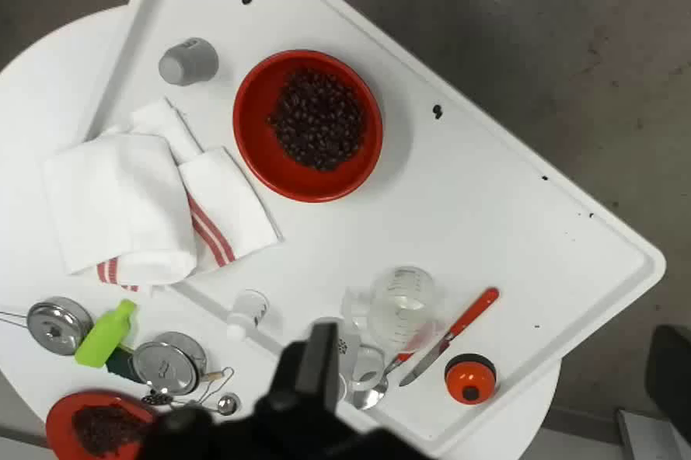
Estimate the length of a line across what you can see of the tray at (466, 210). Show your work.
Physical span ~ 65.4 cm
Opposite edges: (119, 36), (548, 374)
Span in the image = sqrt((548 - 119)**2 + (374 - 36)**2) = 546 px
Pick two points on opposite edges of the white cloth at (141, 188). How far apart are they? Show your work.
Physical span ~ 19.8 cm
Opposite edges: (114, 127), (183, 278)
Span in the image = sqrt((183 - 114)**2 + (278 - 127)**2) = 166 px
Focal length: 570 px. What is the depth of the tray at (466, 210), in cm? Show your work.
Distance from the camera = focal length * physical span / span in the image = 570 * 65.4 / 546 = 68.3 cm
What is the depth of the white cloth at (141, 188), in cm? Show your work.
Distance from the camera = focal length * physical span / span in the image = 570 * 19.8 / 166 = 68.0 cm
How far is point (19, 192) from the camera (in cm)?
78.1
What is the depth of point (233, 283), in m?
0.784
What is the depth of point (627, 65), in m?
1.257
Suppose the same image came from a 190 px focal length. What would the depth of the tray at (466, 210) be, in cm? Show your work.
Distance from the camera = focal length * physical span / span in the image = 190 * 65.4 / 546 = 22.8 cm
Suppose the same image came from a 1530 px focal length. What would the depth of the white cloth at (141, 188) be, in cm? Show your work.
Distance from the camera = focal length * physical span / span in the image = 1530 * 19.8 / 166 = 182.5 cm
